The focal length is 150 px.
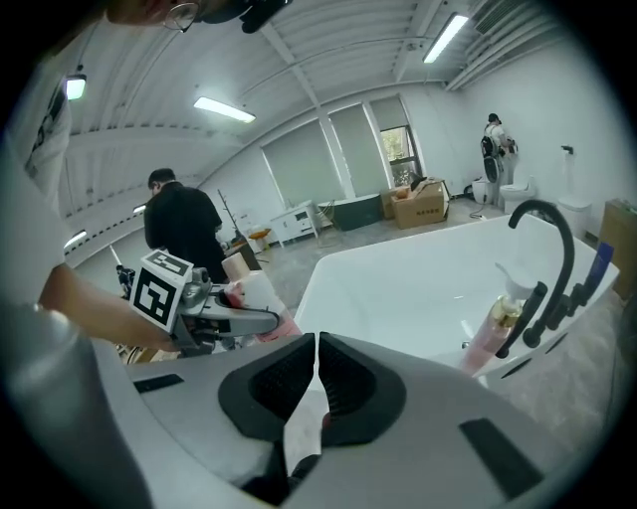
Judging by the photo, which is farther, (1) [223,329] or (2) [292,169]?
(2) [292,169]

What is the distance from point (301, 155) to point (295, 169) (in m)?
0.37

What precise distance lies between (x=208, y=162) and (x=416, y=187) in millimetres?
4890

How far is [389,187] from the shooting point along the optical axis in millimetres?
3208

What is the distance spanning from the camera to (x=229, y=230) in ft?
13.22

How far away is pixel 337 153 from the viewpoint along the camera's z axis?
9.982 feet

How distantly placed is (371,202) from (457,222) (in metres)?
1.61

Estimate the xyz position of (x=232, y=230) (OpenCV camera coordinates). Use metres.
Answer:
(-2.543, -0.730, 4.009)

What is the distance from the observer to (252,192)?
368.8 cm

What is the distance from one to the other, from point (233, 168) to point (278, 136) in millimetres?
1495

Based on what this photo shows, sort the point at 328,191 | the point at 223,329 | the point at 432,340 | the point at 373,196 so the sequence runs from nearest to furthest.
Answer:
the point at 223,329 < the point at 432,340 < the point at 373,196 < the point at 328,191

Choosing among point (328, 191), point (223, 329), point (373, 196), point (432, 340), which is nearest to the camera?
point (223, 329)

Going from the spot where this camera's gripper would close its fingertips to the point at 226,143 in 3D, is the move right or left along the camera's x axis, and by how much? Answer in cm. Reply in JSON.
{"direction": "left", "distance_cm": 193.7}

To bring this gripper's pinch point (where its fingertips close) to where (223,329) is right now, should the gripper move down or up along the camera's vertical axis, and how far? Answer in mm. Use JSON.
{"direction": "down", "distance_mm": 38}

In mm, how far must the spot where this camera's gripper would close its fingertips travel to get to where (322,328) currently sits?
595

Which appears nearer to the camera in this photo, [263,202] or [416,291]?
[416,291]

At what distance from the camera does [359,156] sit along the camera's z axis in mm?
3020

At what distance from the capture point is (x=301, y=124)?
9.248 ft

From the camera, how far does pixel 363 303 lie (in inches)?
38.72

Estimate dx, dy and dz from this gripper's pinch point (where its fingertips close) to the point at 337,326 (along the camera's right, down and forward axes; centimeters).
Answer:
(10.2, 31.4, 61.5)

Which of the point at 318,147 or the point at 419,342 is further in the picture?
the point at 318,147

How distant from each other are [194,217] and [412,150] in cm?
437.5

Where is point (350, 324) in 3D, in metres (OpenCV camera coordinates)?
(0.185, 0.410, 0.826)

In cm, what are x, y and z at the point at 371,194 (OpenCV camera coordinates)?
(126.1, -146.3, 335.9)

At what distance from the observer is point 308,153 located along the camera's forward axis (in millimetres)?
3156

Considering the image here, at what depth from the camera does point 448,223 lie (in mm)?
1925

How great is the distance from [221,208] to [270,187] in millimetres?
1733
